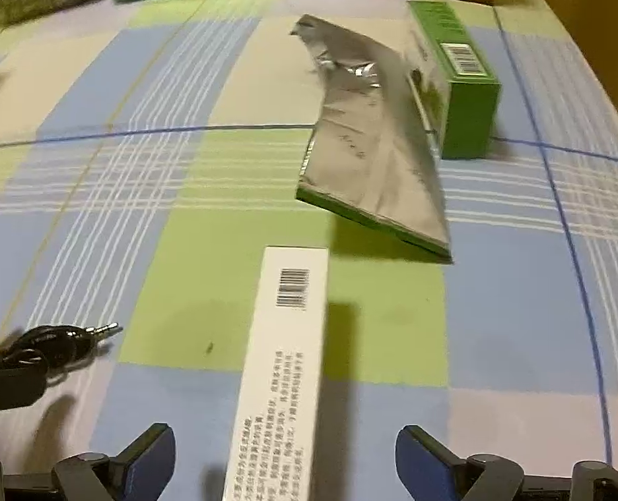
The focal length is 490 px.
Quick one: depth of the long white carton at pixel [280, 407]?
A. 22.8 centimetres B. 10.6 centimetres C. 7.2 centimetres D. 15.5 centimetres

D.

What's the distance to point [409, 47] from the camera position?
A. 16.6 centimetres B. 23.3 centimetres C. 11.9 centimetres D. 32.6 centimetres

D.

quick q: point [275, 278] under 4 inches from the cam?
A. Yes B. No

B.

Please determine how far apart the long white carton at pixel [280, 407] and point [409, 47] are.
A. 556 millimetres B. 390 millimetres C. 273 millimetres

C.

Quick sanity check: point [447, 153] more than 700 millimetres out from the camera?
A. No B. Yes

A.

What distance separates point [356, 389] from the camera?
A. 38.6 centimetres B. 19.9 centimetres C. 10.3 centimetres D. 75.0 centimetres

B.

